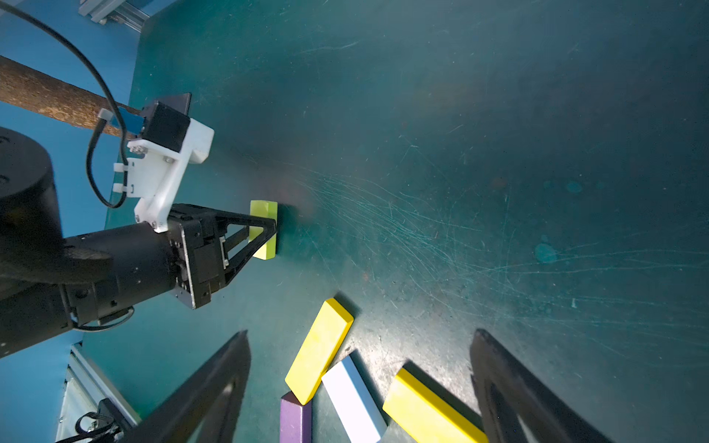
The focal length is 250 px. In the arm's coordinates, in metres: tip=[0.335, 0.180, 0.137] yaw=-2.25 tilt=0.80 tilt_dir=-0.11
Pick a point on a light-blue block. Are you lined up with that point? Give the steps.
Light-blue block: at (358, 411)
Going straight down, the gripper lands at: (429, 305)
Gap right in the image ≈ -0.062 m
Gap up in the image ≈ -0.085 m
Image right, in the arm's axes = (cos(yaw), sin(yaw)) = (cos(-2.25), sin(-2.25)) = (-0.628, -0.778)
Image up, in the arm's axes = (-sin(yaw), cos(yaw)) = (0.778, -0.628)
Move = gap right * image right + gap up * image up = -0.062 * (-0.628, -0.778) + (-0.085) * (0.778, -0.628) = (-0.027, 0.102) m
Goal = tip + move = (0.335, 0.180) + (-0.027, 0.102) = (0.308, 0.282) m
Length of the move = sqrt((-0.027)^2 + 0.102^2) = 0.106 m
Lined up (within 0.02 m)? 0.106 >= 0.02, so no
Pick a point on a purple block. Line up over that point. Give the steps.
Purple block: at (296, 414)
Going straight down, the gripper lands at: (429, 305)
Gap right in the image ≈ -0.130 m
Gap up in the image ≈ -0.103 m
Image right, in the arm's axes = (cos(yaw), sin(yaw)) = (cos(-2.25), sin(-2.25)) = (-0.628, -0.778)
Image up, in the arm's axes = (-sin(yaw), cos(yaw)) = (0.778, -0.628)
Move = gap right * image right + gap up * image up = -0.130 * (-0.628, -0.778) + (-0.103) * (0.778, -0.628) = (0.002, 0.166) m
Goal = tip + move = (0.335, 0.180) + (0.002, 0.166) = (0.337, 0.346) m
Length of the move = sqrt(0.002^2 + 0.166^2) = 0.166 m
Lined up to begin with (within 0.02 m)? 0.166 >= 0.02, so no
